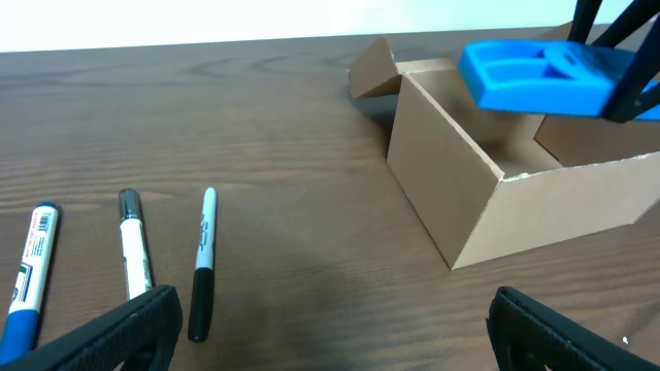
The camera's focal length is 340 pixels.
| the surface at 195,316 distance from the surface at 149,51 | 46.5 centimeters. |
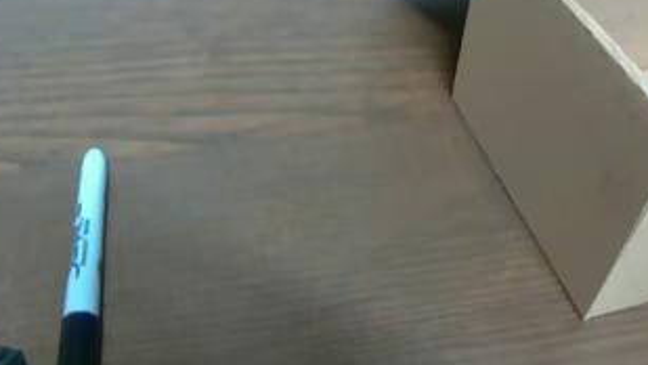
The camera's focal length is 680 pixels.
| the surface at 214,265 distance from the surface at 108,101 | 11.7 centimeters. |
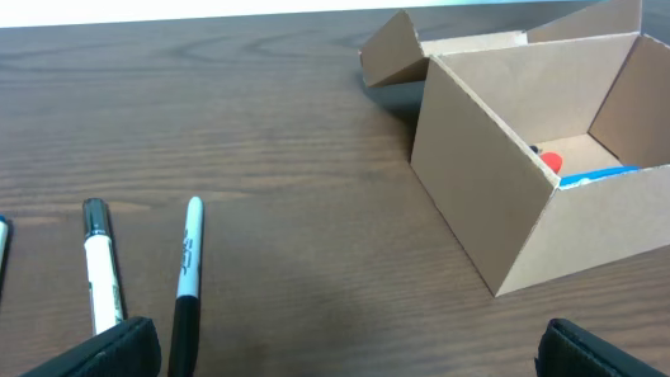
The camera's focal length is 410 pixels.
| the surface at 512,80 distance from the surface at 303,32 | 30.2 centimeters. |
